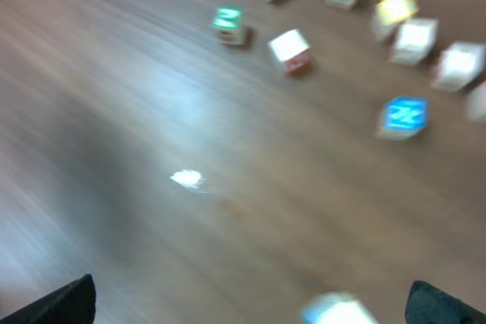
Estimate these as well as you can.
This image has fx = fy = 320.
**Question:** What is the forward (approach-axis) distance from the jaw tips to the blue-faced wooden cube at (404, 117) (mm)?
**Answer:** The blue-faced wooden cube at (404, 117): 249 mm.

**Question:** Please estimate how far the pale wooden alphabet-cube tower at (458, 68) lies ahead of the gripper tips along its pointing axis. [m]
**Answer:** 0.271 m along the approach axis.

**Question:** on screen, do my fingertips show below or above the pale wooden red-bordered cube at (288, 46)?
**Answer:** The fingertips appear below the pale wooden red-bordered cube at (288, 46) in the image.

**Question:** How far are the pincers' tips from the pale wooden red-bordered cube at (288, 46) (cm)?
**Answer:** About 32.5 cm straight-line.

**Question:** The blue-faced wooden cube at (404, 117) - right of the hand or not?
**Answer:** yes

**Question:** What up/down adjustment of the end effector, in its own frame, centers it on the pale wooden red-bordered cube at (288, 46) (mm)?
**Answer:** The gripper should go 56 mm up.

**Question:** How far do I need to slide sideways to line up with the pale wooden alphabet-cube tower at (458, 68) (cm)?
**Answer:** 20.8 cm to the right.

